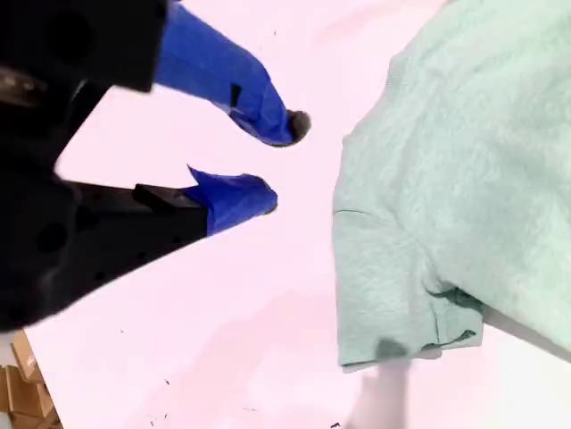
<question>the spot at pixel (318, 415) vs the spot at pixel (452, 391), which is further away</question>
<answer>spot at pixel (318, 415)</answer>
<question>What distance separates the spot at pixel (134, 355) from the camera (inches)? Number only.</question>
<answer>10.5</answer>
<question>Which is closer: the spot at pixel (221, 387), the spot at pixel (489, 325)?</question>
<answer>spot at pixel (489, 325)</answer>
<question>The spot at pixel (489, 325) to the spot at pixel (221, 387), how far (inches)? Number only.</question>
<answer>5.9</answer>
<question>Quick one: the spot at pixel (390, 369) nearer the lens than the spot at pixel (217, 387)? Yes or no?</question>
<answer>Yes</answer>
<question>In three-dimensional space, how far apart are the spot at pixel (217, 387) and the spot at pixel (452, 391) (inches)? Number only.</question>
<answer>5.2</answer>
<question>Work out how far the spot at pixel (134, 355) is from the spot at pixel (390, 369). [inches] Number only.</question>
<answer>7.3</answer>
